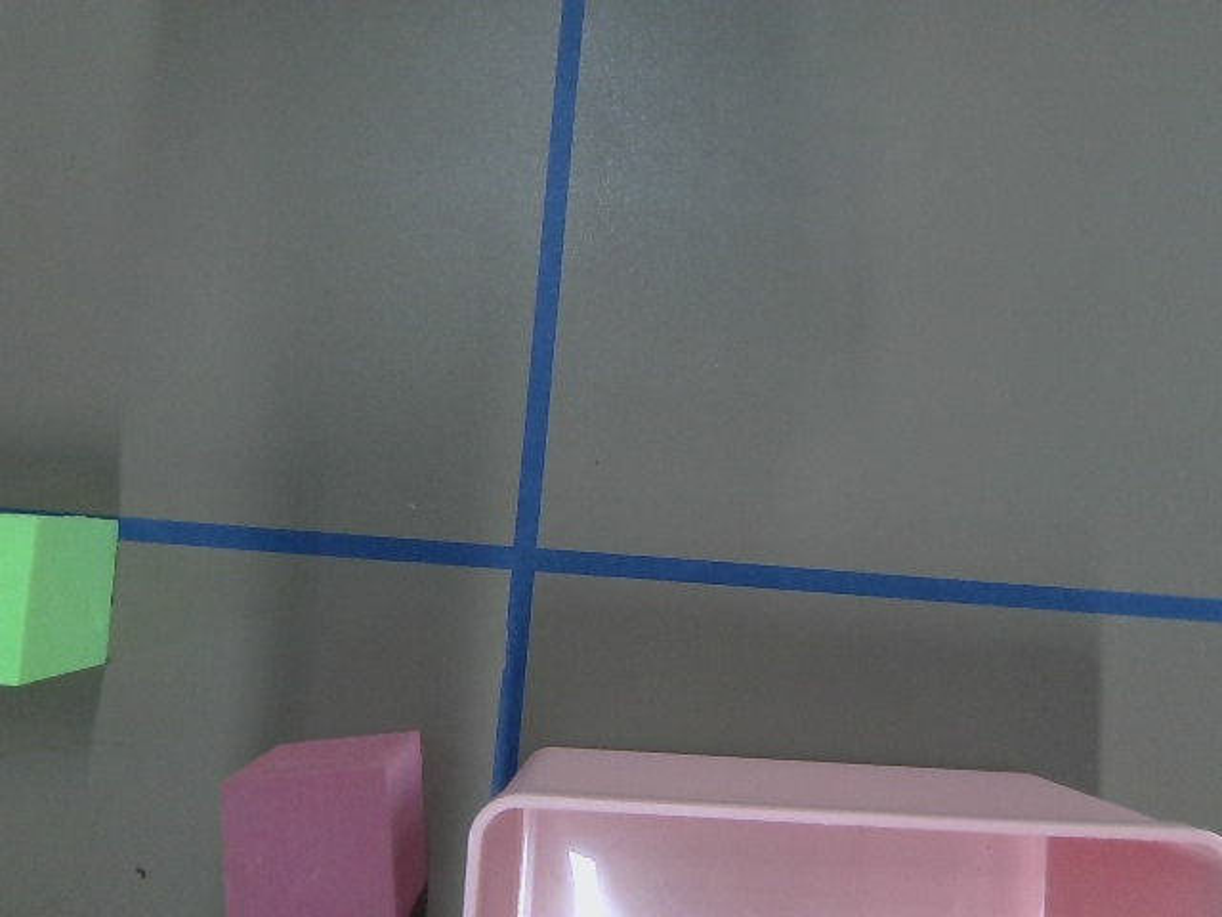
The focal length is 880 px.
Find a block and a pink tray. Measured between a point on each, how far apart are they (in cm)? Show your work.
Block: at (58, 558), depth ~ 33.8 cm
Pink tray: at (596, 831), depth ~ 37.7 cm
Offset across the image ~ 23.9 cm
Depth offset = 37.7 - 33.8 = 3.9 cm
Distance = sqrt(offset across the image**2 + depth offset**2) = sqrt(23.9**2 + 3.9**2) = 24.2 cm
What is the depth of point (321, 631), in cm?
38.1
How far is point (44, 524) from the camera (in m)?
0.33
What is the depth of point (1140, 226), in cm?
40.6
